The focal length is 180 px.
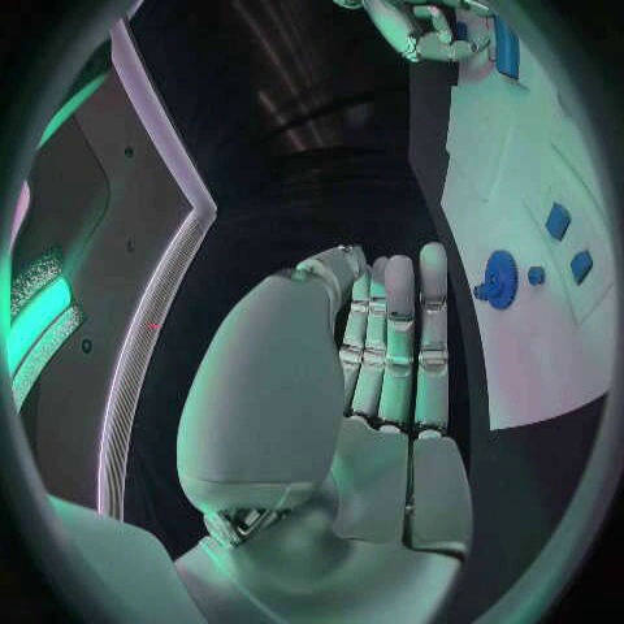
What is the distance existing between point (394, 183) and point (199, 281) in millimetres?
1541

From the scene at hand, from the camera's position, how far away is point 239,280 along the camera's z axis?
1079 mm

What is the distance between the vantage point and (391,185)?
964 millimetres

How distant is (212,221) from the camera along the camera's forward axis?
1627 millimetres

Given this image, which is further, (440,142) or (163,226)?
(163,226)

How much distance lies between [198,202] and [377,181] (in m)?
1.705

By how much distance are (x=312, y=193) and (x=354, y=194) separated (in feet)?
1.033

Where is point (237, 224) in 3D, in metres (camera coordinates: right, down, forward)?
(-0.664, -0.610, 1.382)

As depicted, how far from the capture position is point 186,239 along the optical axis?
1.380m

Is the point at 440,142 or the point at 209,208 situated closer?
the point at 440,142

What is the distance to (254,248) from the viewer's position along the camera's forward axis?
3.786ft

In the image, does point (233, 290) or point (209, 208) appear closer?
point (233, 290)

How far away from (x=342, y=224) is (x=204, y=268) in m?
1.131

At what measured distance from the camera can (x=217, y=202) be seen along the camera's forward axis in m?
1.717

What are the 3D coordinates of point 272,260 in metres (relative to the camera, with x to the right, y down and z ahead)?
(-0.253, -0.251, 1.040)

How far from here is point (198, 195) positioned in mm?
1476

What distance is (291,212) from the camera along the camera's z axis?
1164 millimetres
